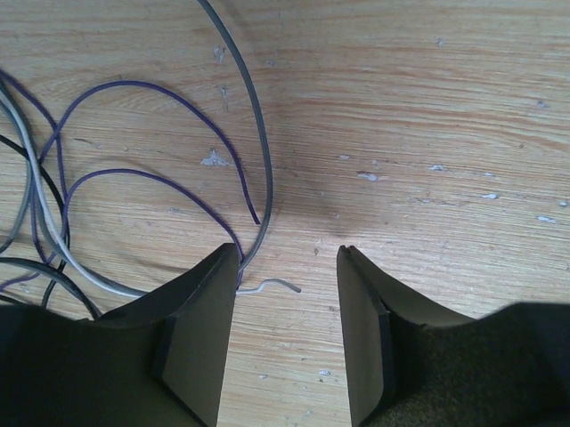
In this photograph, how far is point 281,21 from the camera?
129mm

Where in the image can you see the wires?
(62,205)

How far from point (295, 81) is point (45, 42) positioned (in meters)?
0.104

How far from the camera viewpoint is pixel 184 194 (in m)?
0.159

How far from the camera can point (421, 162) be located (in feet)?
0.470

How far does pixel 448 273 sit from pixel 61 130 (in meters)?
0.189

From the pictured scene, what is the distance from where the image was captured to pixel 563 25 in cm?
12.0

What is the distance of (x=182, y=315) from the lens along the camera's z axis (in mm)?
73

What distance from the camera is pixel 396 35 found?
0.127 meters

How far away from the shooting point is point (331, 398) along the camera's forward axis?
20.0 centimetres

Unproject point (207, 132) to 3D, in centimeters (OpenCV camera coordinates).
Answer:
(-3.3, -3.4, 14.8)

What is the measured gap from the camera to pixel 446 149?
0.460 ft

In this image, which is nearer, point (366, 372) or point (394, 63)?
point (366, 372)

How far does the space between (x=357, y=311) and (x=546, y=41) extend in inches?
4.61

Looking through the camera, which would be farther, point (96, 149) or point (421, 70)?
point (96, 149)

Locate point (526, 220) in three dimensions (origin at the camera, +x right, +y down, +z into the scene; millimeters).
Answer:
(105, 4, 147)

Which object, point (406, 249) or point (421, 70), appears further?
point (406, 249)

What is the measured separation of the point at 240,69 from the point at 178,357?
108 millimetres
